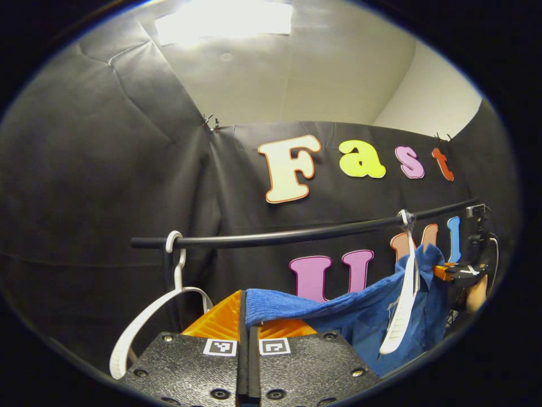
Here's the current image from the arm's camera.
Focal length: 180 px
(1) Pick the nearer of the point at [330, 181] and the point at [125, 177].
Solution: The point at [125, 177].
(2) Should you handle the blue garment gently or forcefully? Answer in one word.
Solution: Gently
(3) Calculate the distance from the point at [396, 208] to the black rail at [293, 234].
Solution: Roughly 657mm.
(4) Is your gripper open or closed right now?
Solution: Closed, or nearly so
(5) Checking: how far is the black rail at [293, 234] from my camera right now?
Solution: Roughly 220mm.
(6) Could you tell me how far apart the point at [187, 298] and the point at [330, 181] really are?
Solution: Roughly 680mm.
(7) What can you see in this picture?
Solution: Your view shows a dark rail with white hangers and a blue garment, in front of a black backdrop decorated with colourful letters, with your gripper at the bottom.
